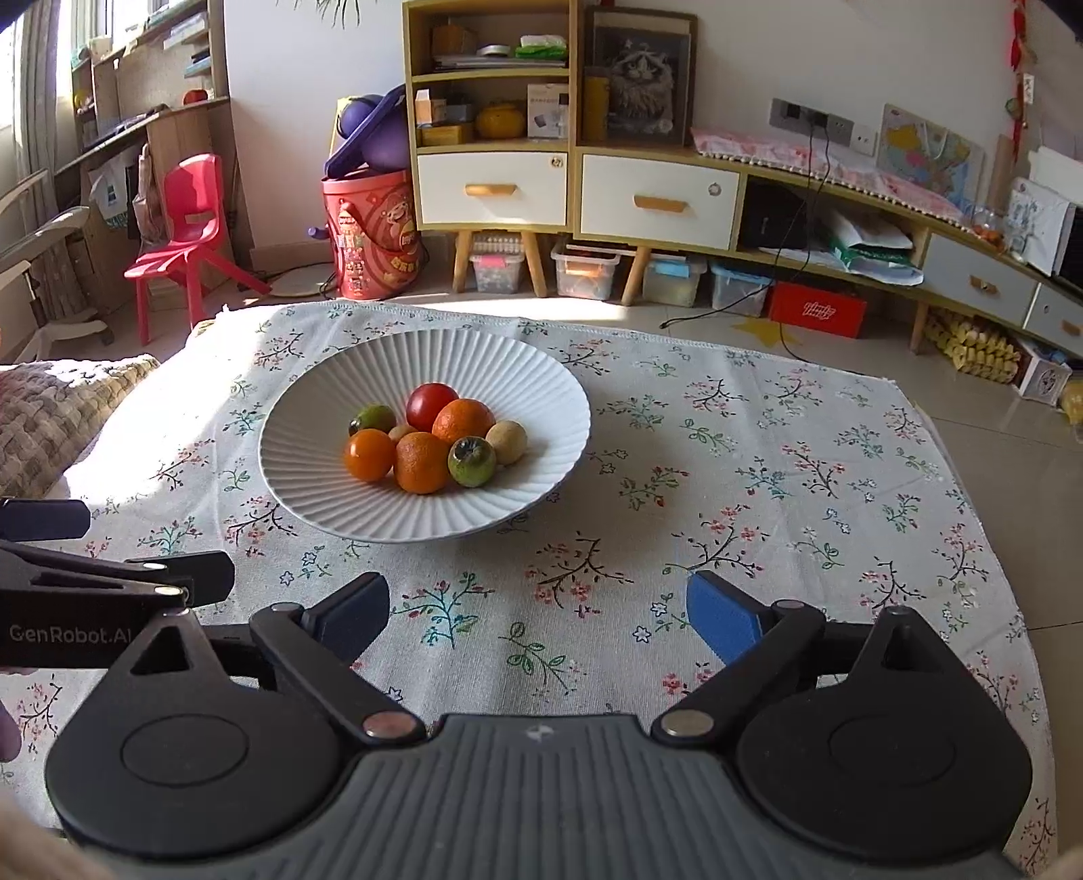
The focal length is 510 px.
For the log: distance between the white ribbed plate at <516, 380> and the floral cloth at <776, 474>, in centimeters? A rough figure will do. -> 20
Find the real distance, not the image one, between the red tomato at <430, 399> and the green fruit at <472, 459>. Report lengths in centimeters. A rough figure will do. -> 8
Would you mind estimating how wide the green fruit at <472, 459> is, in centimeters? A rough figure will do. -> 3
